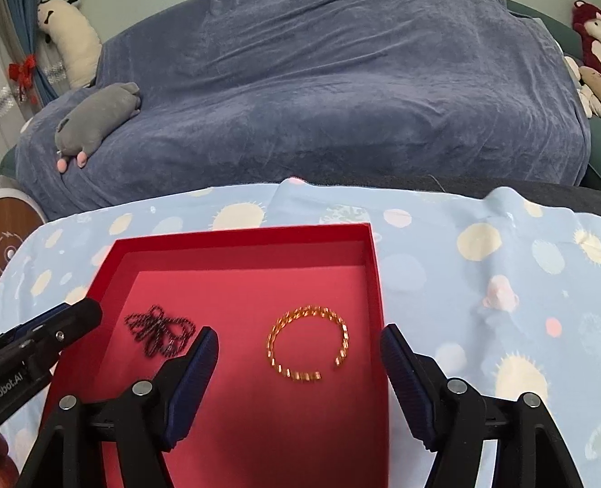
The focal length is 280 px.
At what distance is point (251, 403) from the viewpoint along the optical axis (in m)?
0.17

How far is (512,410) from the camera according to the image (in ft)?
0.20

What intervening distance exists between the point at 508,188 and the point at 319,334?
0.877 feet

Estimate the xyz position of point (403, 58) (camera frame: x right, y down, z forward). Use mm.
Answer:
(359, -659, 786)

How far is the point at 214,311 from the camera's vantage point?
22.2 centimetres

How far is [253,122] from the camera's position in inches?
27.01

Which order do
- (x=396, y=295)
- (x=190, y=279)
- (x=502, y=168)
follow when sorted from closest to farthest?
(x=396, y=295), (x=190, y=279), (x=502, y=168)

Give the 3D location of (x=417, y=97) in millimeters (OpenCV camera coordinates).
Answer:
(326, -415, 663)

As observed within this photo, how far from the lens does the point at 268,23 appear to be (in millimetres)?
833

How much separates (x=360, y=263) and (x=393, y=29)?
102.6cm

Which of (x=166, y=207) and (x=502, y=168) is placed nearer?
(x=166, y=207)

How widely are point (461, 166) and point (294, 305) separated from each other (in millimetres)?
695

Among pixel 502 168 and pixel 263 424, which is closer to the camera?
pixel 263 424

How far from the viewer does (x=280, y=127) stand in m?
0.68

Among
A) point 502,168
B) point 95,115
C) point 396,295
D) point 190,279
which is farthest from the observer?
point 95,115

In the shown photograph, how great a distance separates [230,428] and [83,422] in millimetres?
123

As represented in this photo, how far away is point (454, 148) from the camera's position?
2.132 ft

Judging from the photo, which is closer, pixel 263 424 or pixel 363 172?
pixel 263 424

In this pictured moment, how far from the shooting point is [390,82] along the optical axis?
0.74 meters

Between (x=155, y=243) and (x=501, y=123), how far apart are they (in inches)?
34.05

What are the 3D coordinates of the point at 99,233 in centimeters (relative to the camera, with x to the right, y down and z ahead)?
(-30.1, -2.1, 34.3)

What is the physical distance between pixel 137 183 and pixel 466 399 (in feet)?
3.03

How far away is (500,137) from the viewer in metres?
0.61
